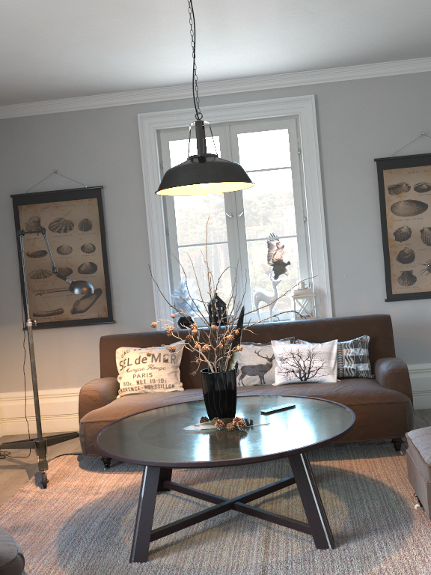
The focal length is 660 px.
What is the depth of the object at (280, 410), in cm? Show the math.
Endpoints: (260, 413), (295, 405)
True span ≈ 19.2 cm
Span in the image = √((295 - 260)² + (413 - 405)²) = 36 px
Depth = focal length · true span / span in the image = 660 · 19.2 / 36 = 352.0 cm
